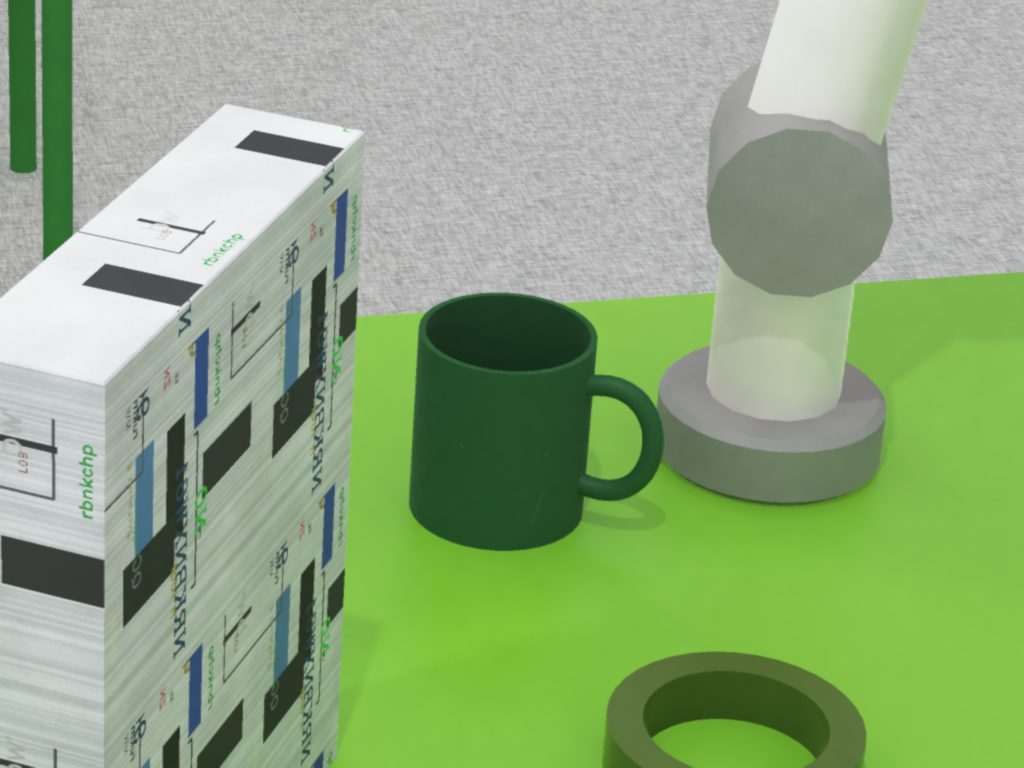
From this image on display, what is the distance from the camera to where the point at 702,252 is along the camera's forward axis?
3219 millimetres

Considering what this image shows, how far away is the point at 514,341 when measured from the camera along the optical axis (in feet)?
4.748

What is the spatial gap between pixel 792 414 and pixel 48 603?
55.1cm

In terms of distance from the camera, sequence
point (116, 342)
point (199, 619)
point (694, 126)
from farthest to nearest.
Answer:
point (694, 126), point (199, 619), point (116, 342)

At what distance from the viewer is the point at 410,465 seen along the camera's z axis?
147.4cm

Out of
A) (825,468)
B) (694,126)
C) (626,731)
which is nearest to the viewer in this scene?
(626,731)

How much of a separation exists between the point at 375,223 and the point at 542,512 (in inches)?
72.61

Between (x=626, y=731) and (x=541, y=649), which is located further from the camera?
(x=541, y=649)

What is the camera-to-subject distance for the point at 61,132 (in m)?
2.860

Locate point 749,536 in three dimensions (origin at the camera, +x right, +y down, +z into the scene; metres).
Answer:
(0.110, 0.070, 1.436)

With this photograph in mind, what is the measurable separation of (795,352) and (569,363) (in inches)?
4.94

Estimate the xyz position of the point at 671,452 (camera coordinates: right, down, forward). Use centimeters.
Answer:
(7.6, 3.3, 147.8)

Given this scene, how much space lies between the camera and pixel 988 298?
1.675 m

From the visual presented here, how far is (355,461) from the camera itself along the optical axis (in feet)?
4.836

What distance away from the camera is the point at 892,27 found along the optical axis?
1.373 metres

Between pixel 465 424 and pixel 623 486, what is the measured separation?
82 millimetres

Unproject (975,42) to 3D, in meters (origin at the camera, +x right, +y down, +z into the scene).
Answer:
(0.567, -0.418, 3.800)

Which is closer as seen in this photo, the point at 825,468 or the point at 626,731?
the point at 626,731

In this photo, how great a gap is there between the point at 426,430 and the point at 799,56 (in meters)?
0.237

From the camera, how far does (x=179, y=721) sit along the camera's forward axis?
42.23 inches

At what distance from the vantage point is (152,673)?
3.405 ft

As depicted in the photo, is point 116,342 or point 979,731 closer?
point 116,342

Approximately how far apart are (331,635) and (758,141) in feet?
1.051
